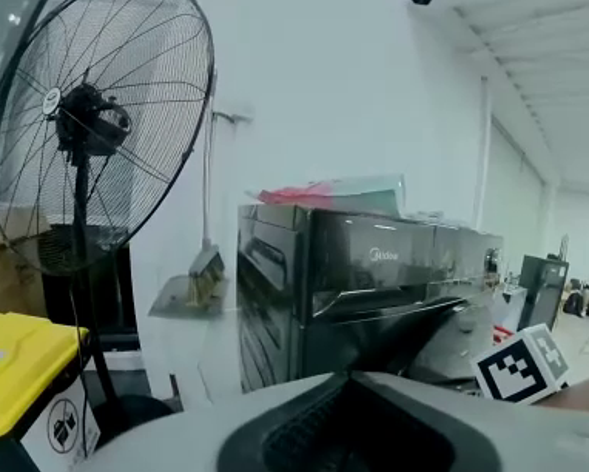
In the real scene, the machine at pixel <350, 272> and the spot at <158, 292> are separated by 849mm, point to point.
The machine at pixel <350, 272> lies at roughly 259mm from the camera.
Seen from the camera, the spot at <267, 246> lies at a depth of 359mm.
